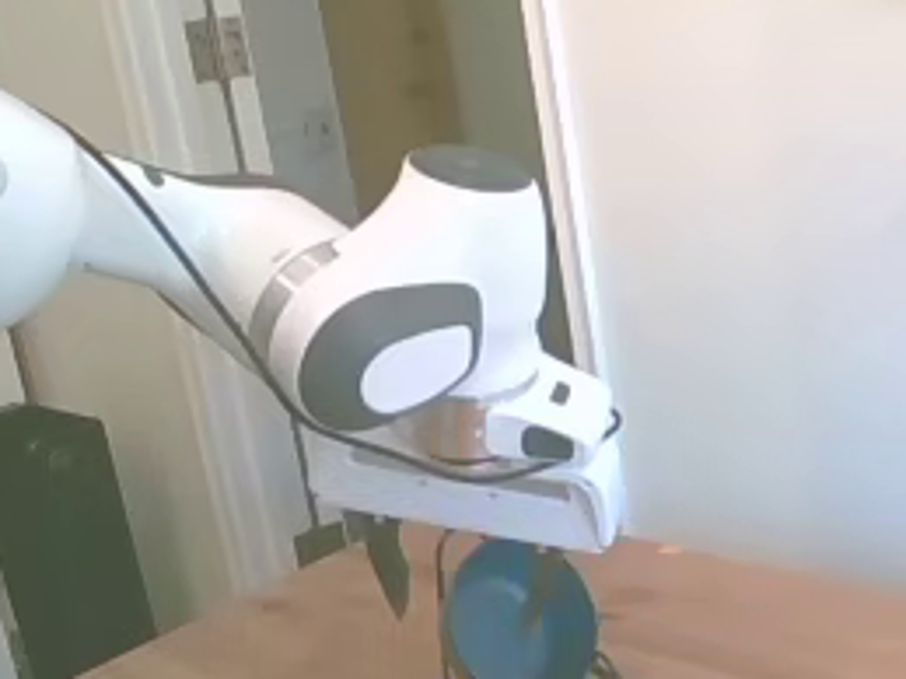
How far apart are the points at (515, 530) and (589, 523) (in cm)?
4.9
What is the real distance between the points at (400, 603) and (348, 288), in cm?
31.0
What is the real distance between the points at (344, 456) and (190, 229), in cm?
19.0
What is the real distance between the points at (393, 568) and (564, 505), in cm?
14.2
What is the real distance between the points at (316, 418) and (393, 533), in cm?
20.7
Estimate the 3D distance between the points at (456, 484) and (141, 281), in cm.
22.9
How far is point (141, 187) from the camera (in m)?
0.700
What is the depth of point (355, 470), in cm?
86.7
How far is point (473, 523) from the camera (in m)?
0.873
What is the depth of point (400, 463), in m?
0.861
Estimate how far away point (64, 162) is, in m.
0.553
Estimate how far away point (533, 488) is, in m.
0.853
